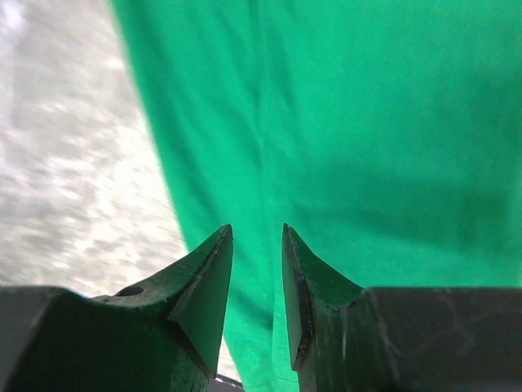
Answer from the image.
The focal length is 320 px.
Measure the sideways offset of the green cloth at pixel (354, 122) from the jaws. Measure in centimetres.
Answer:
Around 5.1cm right.
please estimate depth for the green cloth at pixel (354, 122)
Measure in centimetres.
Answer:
About 16.9cm.
